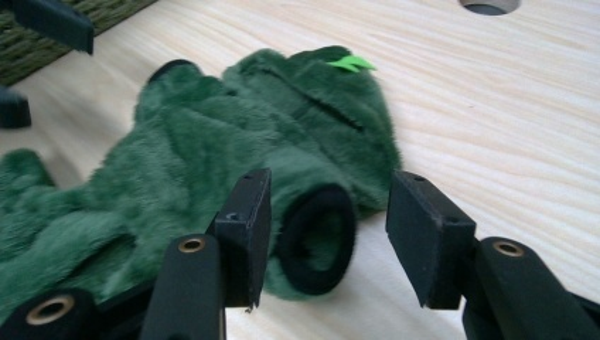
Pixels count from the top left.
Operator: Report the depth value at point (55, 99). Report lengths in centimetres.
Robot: 26.2cm
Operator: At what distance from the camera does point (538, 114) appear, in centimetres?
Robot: 19.7cm
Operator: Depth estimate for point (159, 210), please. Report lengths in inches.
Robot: 5.9in
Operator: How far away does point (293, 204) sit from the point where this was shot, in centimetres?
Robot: 12.4cm
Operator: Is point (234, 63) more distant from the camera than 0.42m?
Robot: no
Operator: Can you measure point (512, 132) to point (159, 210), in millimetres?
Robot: 211mm
